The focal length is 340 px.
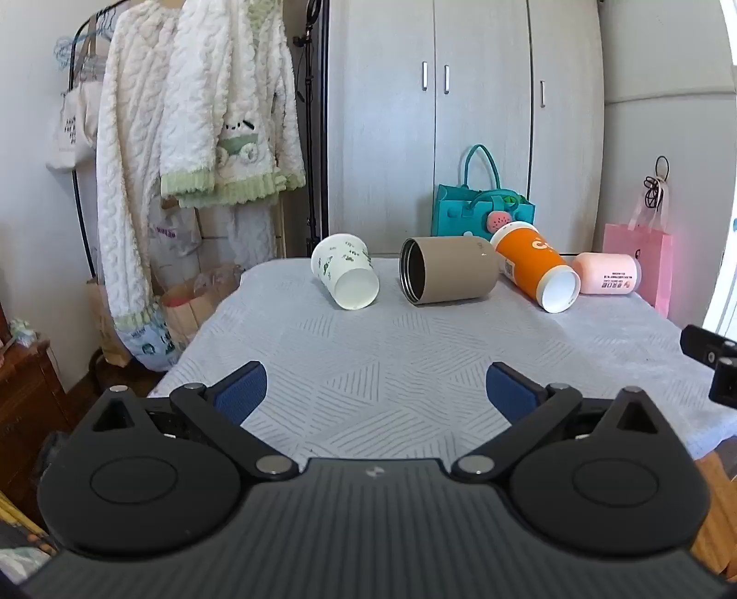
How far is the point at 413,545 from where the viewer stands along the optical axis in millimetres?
39

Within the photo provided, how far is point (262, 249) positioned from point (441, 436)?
1.00 metres

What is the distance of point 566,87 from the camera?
94.1 centimetres

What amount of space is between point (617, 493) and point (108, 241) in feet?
3.06

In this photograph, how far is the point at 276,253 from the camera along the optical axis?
1.17 meters

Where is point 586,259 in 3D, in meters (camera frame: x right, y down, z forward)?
(0.305, -0.034, 0.420)

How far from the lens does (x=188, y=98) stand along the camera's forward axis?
53.7 centimetres

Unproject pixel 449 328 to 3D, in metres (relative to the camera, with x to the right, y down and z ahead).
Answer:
(0.079, 0.046, 0.344)

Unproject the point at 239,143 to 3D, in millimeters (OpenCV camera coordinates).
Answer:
(-298, -314, 686)

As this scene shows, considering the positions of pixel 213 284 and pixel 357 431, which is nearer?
pixel 357 431

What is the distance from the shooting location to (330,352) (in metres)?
0.30

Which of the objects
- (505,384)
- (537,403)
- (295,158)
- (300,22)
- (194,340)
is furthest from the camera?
(300,22)

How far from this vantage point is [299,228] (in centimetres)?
133.1

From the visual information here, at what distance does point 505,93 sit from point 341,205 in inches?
26.59

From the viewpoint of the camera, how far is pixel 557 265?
1.195 feet

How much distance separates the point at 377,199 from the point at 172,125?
67.3 cm

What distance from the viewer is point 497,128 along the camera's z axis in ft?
3.29

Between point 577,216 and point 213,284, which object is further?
point 577,216

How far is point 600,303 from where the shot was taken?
15.70 inches

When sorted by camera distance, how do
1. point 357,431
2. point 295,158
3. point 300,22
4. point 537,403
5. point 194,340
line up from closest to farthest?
point 537,403 → point 357,431 → point 194,340 → point 295,158 → point 300,22

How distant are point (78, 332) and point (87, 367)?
0.15m

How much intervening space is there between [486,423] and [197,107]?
0.69m

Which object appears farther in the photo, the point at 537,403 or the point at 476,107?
the point at 476,107
